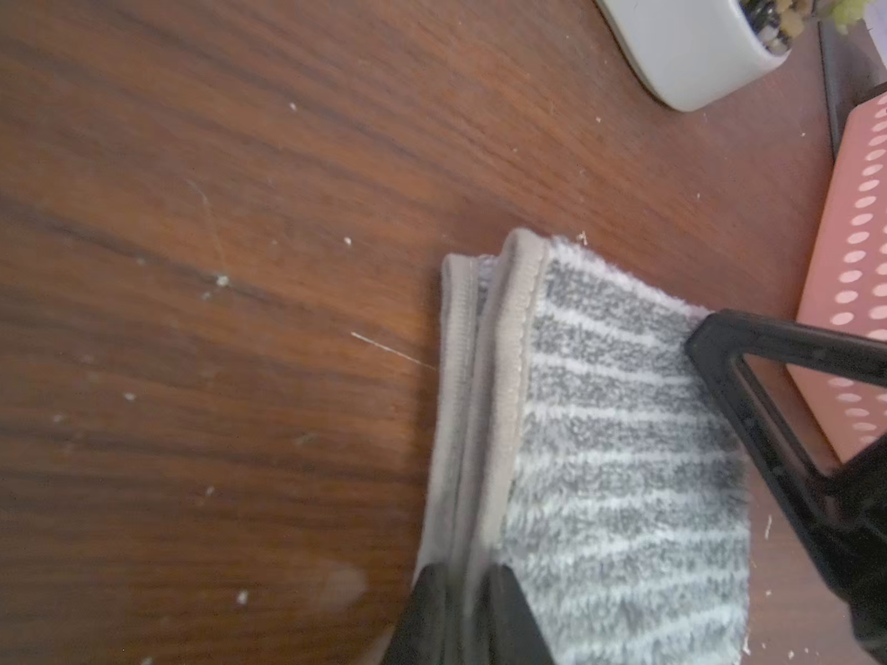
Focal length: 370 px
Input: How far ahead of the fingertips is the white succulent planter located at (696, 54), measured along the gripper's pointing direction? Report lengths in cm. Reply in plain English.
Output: The forward offset of the white succulent planter located at (696, 54) from the gripper's fingertips along the tool axis is 11.6 cm.
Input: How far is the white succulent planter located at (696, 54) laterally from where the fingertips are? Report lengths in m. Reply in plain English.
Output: Compared with the fingertips, the white succulent planter located at (696, 54) sits off to the side by 0.090 m right.
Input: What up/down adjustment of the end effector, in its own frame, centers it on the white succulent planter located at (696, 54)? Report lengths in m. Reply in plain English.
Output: In gripper coordinates, the vertical correction needed to align with the white succulent planter located at (696, 54) is 0.122 m up.
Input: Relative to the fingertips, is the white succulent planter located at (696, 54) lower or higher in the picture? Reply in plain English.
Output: The white succulent planter located at (696, 54) is higher in the picture.
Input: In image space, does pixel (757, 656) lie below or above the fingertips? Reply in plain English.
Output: In the image, pixel (757, 656) is below the fingertips.
